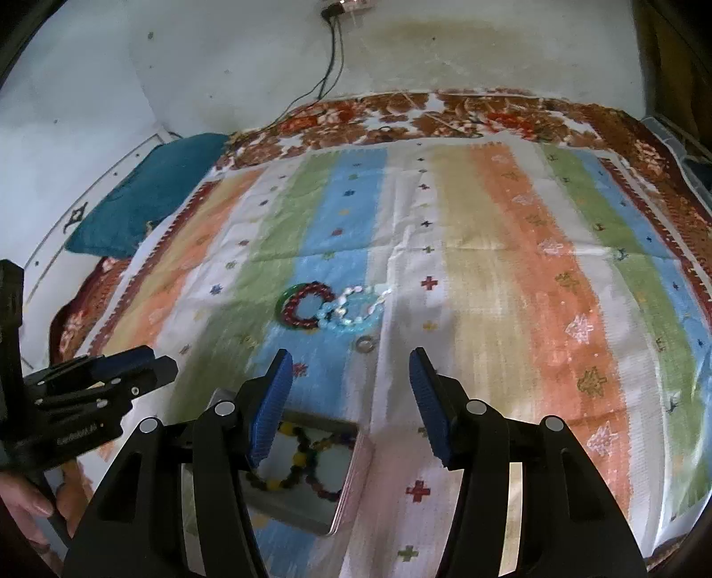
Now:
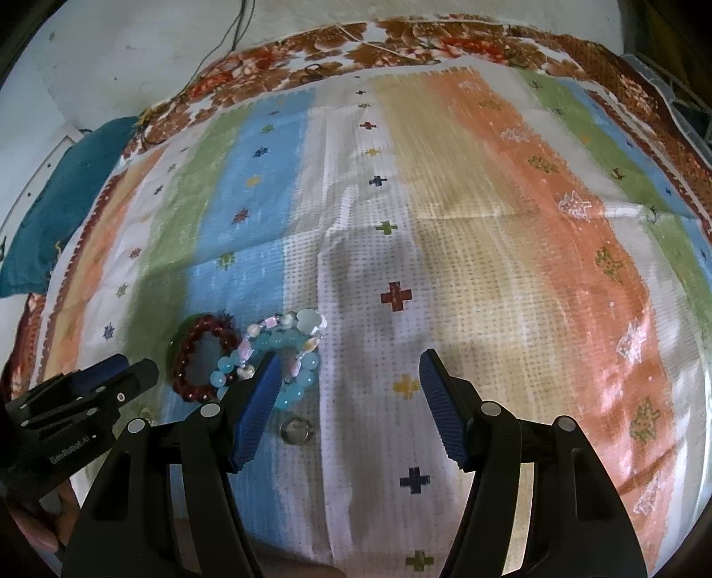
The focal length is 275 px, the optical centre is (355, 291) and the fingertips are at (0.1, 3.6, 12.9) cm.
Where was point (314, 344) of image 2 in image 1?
[382, 301]
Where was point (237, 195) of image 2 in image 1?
[333, 219]
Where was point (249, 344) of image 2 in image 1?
[345, 297]
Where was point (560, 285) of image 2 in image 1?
[526, 288]
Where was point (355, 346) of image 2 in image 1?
[404, 306]
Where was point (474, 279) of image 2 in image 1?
[472, 279]
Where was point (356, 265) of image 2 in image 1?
[409, 266]
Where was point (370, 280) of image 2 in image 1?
[416, 274]
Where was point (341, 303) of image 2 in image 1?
[399, 284]
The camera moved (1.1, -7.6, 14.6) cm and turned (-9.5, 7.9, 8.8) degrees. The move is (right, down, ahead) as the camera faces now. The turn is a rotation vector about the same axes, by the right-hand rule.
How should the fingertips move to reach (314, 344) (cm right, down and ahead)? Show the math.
Same point in image 1: (382, 301)
Lens distortion: small
Corrected for the turn = (382, 301) rotated by (9.5, -7.9, -8.8) degrees = (342, 254)
Parallax in y = 254 - 344 = -90 px
Pixels from centre = 254 - 291 = -37 px
Depth = (focal length * move down - pixels from centre * move ahead) / parallax = (275 * (-7.6) - (-37) * 14.6) / (-90) = (-2090 - (-540.2)) / (-90) = -1549.8 / (-90) = 17.2 cm
Right of the camera = (x - centre x) * depth / focal length = (314 - 355) * 17.2 / 275 = -2.6 cm
Down from the camera = (y - centre y) * depth / focal length = (344 - 291) * 17.2 / 275 = 3.3 cm
From the fingertips = (right, down, depth) - fingertips = (-2.6, 3.3, 17.2) - (0.1, 3.6, 12.9) = (-2.7, -0.3, 4.3) cm
Between the fingers? no
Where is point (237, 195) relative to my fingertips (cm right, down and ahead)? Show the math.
Same point in image 1: (333, 219)
Lens distortion: too large to triangulate
Depth by eye ~ 27.5 cm
Right of the camera ~ -13.2 cm
Down from the camera ~ -10.8 cm
From the fingertips = (right, down, depth) - fingertips = (-13.2, -10.8, 27.5) - (0.1, 3.6, 12.9) = (-13.3, -14.4, 14.6) cm
Between the fingers? no
